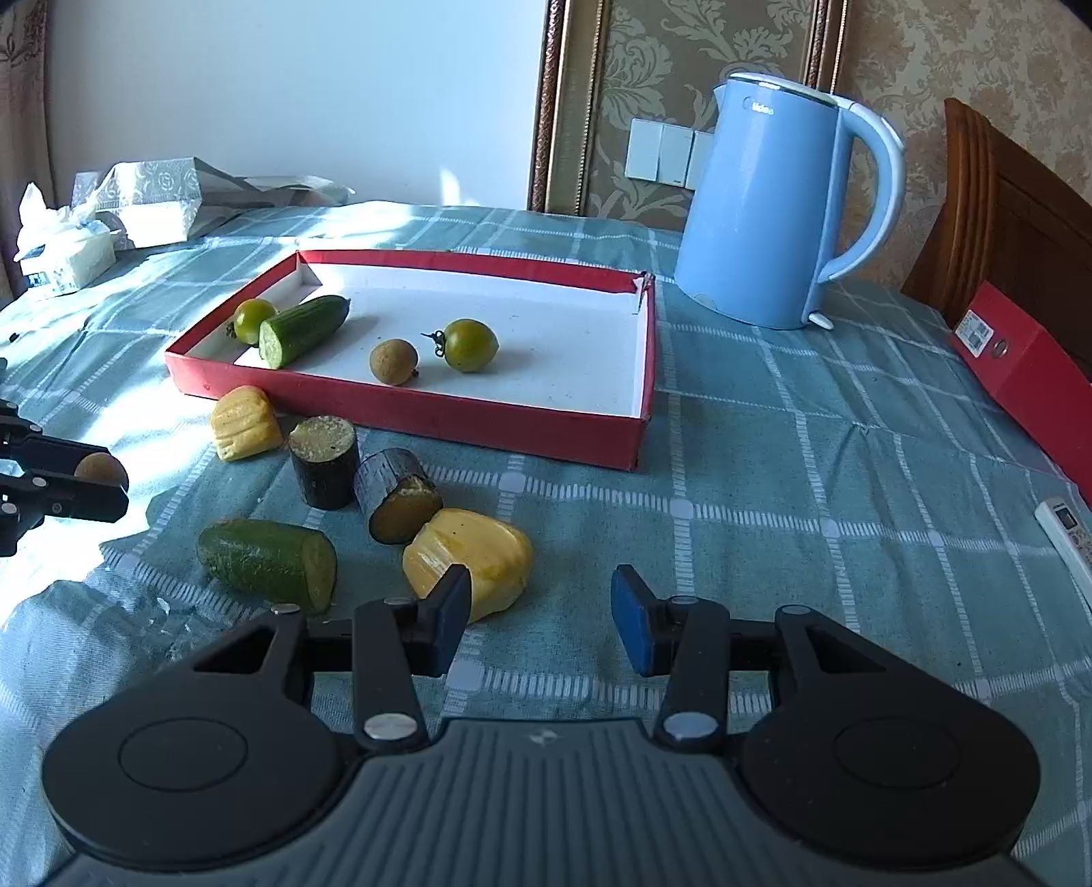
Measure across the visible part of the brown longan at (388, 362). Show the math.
Physical size ≈ 3.0 cm
Edge pixels: (369, 362), (418, 362)
Size in the image = 418 - 369 = 49 px
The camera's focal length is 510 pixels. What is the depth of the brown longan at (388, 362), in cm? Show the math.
Depth = focal length × physical size / size in the image = 510 × 3.0 / 49 = 31.2 cm
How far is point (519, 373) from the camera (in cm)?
32.6
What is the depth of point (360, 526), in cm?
23.1
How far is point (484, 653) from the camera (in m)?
0.190
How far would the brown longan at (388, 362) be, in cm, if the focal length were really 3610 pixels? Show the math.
Depth = focal length × physical size / size in the image = 3610 × 3.0 / 49 = 221.0 cm
